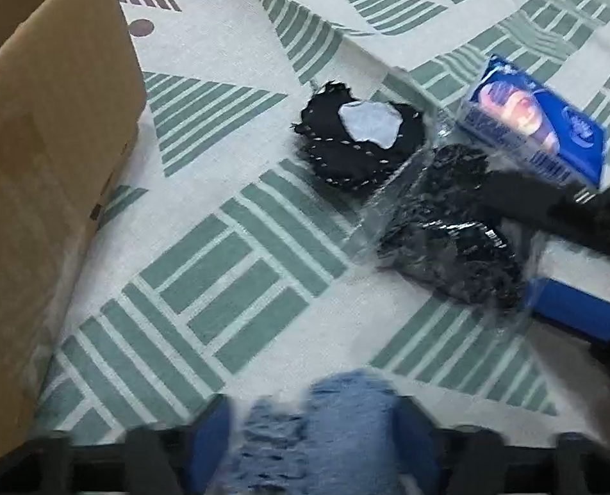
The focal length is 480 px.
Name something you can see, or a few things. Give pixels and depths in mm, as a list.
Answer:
- denim toy (352, 454): 128 mm

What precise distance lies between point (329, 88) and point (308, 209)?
0.202 feet

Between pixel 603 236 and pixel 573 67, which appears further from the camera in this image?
pixel 573 67

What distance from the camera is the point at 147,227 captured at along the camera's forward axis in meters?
0.183

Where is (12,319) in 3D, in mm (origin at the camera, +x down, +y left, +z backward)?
(19, 86, -120)

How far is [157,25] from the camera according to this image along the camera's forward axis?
9.79 inches

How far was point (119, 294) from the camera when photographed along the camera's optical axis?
0.546ft

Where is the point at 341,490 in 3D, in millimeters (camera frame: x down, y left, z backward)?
(69, -10, -123)

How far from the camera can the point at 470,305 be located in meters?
0.176

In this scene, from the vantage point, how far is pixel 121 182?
0.195 meters

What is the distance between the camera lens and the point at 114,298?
0.166 meters

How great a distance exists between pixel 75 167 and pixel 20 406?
80 mm

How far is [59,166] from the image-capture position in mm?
136

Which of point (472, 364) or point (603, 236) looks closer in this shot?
point (603, 236)

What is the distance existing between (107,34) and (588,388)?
0.753 feet

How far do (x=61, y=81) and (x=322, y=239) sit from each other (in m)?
0.111

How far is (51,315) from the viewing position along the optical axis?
0.472 feet
